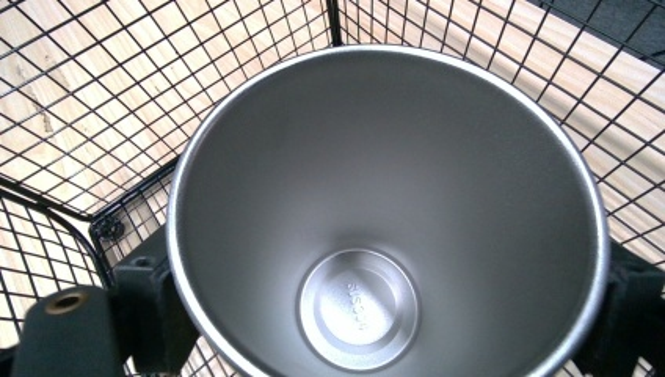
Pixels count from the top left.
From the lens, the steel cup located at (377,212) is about 120 millimetres away.
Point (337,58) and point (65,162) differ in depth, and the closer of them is point (337,58).
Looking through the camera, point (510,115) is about 77 millimetres away.
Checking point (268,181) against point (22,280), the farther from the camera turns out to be point (22,280).
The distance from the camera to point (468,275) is 98 millimetres.
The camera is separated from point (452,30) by 249 millimetres.
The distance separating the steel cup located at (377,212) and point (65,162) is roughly 242 millimetres.
